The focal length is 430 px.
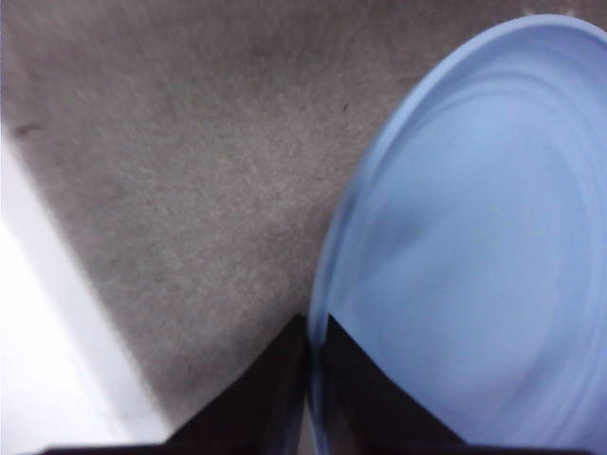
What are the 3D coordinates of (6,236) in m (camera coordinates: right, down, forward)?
(-0.126, 0.004, 0.177)

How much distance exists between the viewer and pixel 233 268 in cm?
19.6

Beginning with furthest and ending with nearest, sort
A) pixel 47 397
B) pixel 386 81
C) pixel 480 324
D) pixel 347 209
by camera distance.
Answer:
pixel 386 81
pixel 47 397
pixel 480 324
pixel 347 209

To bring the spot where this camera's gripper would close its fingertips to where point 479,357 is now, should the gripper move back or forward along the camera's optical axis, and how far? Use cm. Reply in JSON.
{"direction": "forward", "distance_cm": 3.3}

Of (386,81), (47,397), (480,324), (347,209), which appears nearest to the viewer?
(347,209)

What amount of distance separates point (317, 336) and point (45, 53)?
173mm

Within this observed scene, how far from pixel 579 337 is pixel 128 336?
0.188 m

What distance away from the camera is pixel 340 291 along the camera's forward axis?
0.408 ft

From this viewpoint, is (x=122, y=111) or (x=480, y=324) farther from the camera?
(x=122, y=111)

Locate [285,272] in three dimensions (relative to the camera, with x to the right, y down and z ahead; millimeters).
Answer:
(-12, 22, 201)

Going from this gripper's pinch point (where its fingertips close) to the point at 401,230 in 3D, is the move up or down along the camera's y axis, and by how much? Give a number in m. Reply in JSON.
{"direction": "up", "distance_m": 0.028}

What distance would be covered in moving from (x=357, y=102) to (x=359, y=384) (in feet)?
0.529

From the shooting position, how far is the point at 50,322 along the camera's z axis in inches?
7.06

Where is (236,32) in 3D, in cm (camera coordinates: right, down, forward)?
(-3.5, -9.2, 20.4)

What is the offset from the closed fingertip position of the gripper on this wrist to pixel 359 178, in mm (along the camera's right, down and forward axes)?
(13, -43, 0)

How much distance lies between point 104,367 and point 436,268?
14.4 centimetres

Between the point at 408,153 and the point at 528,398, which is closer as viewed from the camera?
the point at 408,153

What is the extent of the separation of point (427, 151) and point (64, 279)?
0.510ft

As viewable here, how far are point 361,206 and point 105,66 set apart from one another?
14.0cm

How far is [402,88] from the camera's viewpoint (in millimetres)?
222

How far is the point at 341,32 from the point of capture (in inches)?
8.48

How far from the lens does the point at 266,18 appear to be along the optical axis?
0.681ft

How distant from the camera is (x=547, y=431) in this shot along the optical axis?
16.9cm

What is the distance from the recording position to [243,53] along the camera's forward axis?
0.668ft

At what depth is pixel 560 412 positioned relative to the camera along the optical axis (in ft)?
0.561

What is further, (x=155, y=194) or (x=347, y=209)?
(x=155, y=194)

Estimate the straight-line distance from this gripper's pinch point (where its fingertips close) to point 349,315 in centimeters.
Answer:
1.2
